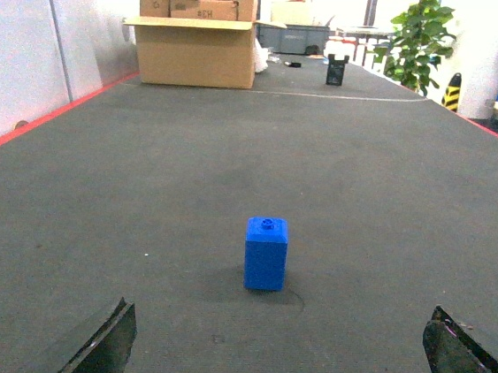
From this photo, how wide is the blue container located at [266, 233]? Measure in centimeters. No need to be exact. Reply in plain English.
About 4cm, judging by the image.
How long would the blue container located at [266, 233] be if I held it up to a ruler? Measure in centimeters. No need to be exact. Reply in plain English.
It's 8cm long.
